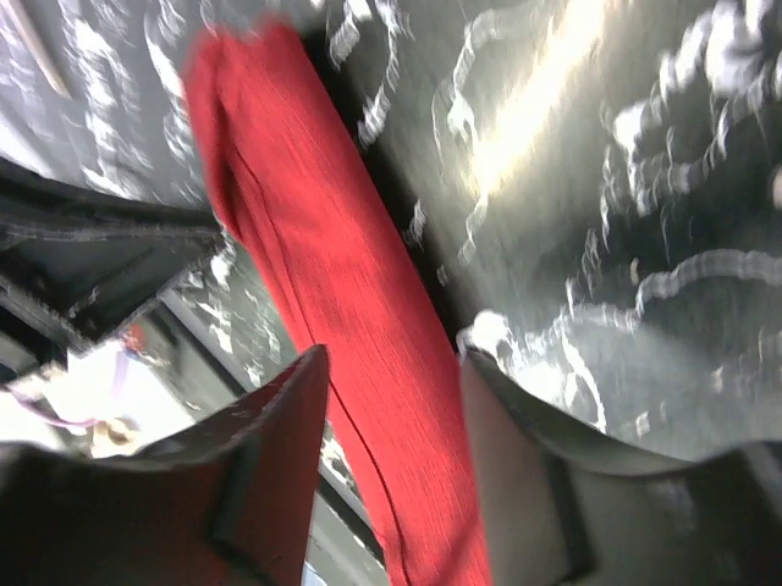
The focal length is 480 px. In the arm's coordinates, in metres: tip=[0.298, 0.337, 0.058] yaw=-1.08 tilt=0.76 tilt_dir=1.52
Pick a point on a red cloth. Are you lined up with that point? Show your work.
Red cloth: pixel (288, 183)
Going straight down, the gripper lands at: (471, 301)
Gap right in the image: about -0.067 m
Gap up in the image: about 0.040 m
Image right, in the arm's axes = (cos(yaw), sin(yaw)) = (cos(-1.08), sin(-1.08)) = (0.471, -0.882)
Image up, in the arm's axes = (-sin(yaw), cos(yaw)) = (0.882, 0.471)
Move = gap right * image right + gap up * image up = -0.067 * (0.471, -0.882) + 0.040 * (0.882, 0.471) = (0.004, 0.078) m
Goal = tip + move = (0.298, 0.337) + (0.004, 0.078) = (0.302, 0.415) m
Length of the move = sqrt(0.004^2 + 0.078^2) = 0.078 m
Lined up (within 0.02 m)? 0.078 >= 0.02, so no
